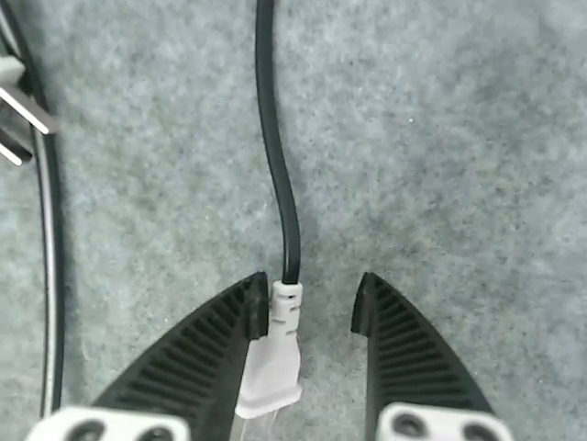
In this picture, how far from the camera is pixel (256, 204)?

Roughly 135 mm.

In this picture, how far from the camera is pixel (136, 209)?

Roughly 129 mm.

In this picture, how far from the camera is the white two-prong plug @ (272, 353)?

Roughly 124 mm.

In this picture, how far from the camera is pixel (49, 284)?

Roughly 125 mm.

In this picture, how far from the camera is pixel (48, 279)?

Roughly 124 mm.

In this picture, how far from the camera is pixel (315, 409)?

Roughly 150 mm.

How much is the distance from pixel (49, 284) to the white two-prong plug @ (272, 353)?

It's about 69 mm.

